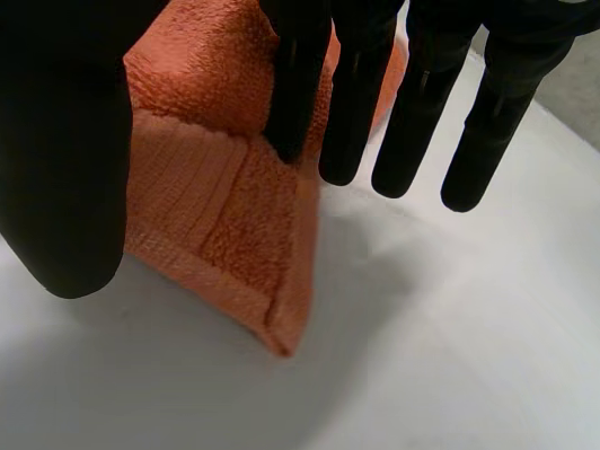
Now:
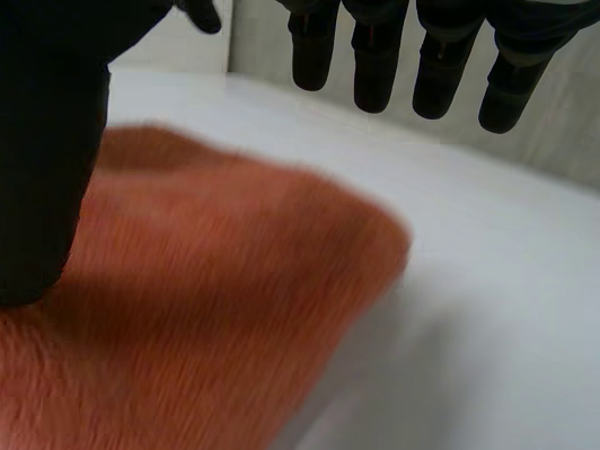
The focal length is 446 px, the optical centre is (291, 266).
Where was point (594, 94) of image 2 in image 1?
out of view
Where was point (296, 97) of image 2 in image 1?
out of view
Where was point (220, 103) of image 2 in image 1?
out of view
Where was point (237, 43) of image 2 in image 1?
out of view
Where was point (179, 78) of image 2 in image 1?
out of view
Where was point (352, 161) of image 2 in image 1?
out of view
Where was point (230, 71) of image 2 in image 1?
out of view
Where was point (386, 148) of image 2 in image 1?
out of view
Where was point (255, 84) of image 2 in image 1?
out of view
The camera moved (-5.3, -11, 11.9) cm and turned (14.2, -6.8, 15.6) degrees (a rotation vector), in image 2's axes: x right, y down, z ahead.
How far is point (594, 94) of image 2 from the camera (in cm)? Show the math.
Match in image 1: out of view, so can't triangulate
Estimated depth ≈ 49.5 cm
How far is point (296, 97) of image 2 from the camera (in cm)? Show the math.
Match in image 1: out of view, so can't triangulate
Estimated depth ≈ 74.1 cm
